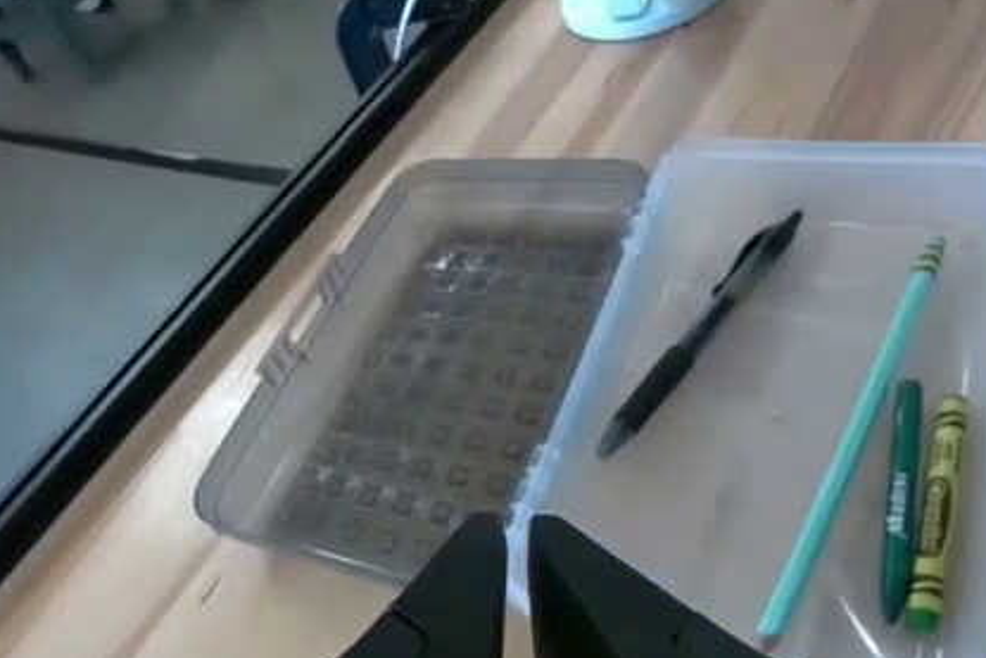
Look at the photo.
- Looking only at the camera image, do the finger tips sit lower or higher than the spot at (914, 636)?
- The finger tips are higher in the camera image.
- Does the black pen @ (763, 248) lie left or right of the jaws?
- Right for the black pen @ (763, 248).
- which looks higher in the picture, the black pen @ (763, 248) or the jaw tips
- In the picture, the black pen @ (763, 248) appears higher than the jaw tips.
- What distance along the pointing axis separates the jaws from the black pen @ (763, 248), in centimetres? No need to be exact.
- 22 centimetres.
